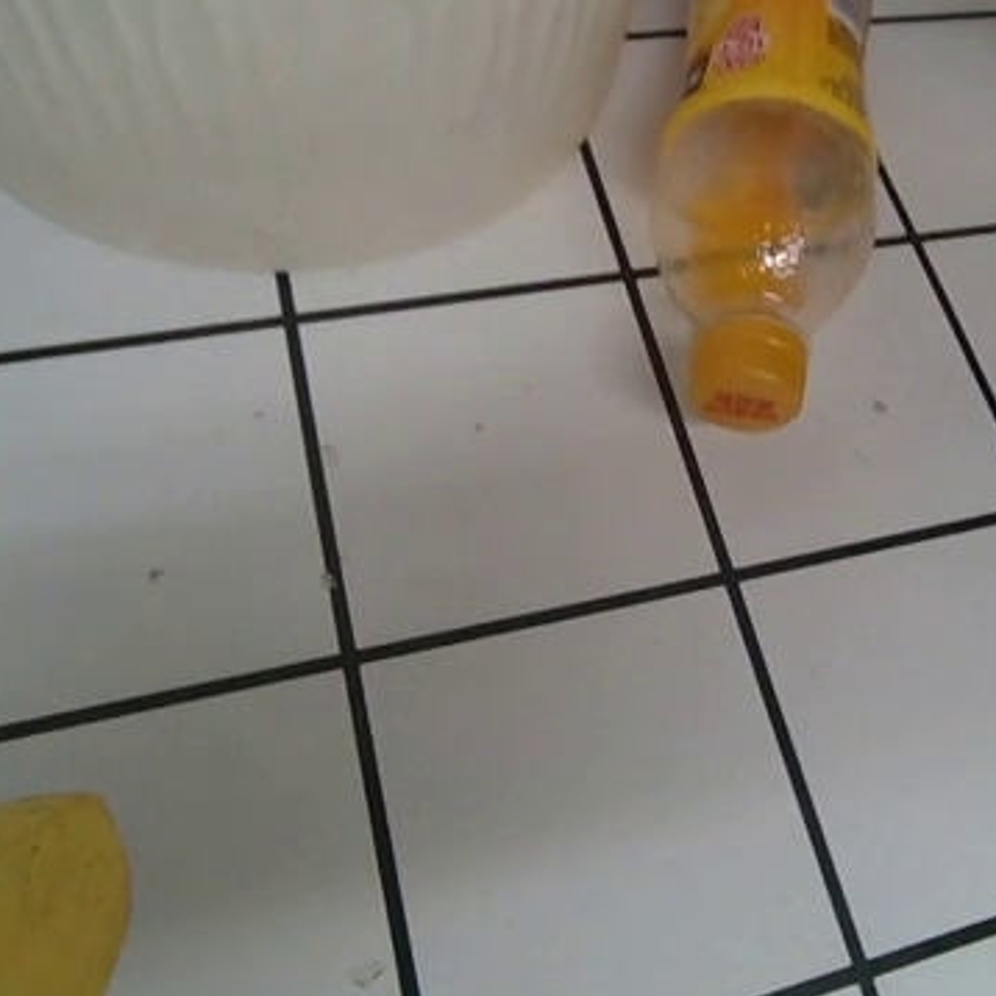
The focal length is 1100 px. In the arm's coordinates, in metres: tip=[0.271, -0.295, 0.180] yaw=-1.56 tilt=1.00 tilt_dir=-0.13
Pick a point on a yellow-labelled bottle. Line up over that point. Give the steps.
Yellow-labelled bottle: at (769, 151)
Going straight down, the gripper lands at: (491, 990)
Gap right in the picture ≈ 0.055 m
Gap up in the picture ≈ 0.202 m
Picture right, in the arm's axes = (cos(yaw), sin(yaw)) = (cos(-1.56), sin(-1.56)) = (0.011, -1.000)
Picture up, in the arm's axes = (-sin(yaw), cos(yaw)) = (1.000, 0.011)
Move = gap right * picture right + gap up * picture up = 0.055 * (0.011, -1.000) + 0.202 * (1.000, 0.011) = (0.203, -0.053) m
Target = tip + move = (0.271, -0.295) + (0.203, -0.053) = (0.474, -0.348) m
Length of the move = sqrt(0.203^2 + (-0.053)^2) = 0.210 m
Lined up to begin with (within 0.02 m)? 0.210 >= 0.02, so no
